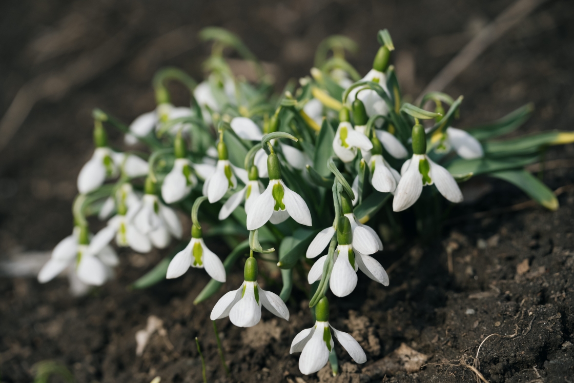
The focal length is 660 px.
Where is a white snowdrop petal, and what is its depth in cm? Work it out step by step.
Position in the image: (408, 187)
Edge pixels: (400, 210), (417, 158)
Span in the image = √((417 - 400)² + (210 - 158)²) = 55 px
Real span ≈ 2.1 cm
Distance from the camera = focal length × real span / span in the image = 660 × 2.1 / 55 = 25.2 cm
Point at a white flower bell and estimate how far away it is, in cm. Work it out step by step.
Position in the image: (422, 176)
Edge pixels: (417, 199), (420, 125)
Span in the image = √((420 - 417)² + (199 - 125)²) = 74 px
Real span ≈ 2.8 cm
Distance from the camera = focal length × real span / span in the image = 660 × 2.8 / 74 = 25.0 cm
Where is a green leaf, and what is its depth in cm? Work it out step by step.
Position in the image: (489, 164)
Edge pixels: (446, 168), (537, 159)
Span in the image = √((537 - 446)² + (168 - 159)²) = 91 px
Real span ≈ 4.1 cm
Distance from the camera = focal length × real span / span in the image = 660 × 4.1 / 91 = 29.7 cm
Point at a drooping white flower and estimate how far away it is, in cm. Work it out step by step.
Position in the image: (80, 260)
Edge pixels: (48, 260), (118, 261)
Span in the image = √((118 - 48)² + (261 - 260)²) = 70 px
Real span ≈ 3.2 cm
Distance from the camera = focal length × real span / span in the image = 660 × 3.2 / 70 = 30.2 cm
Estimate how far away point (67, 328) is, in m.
0.343
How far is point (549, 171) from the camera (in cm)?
33.6
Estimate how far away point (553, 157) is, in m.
0.345
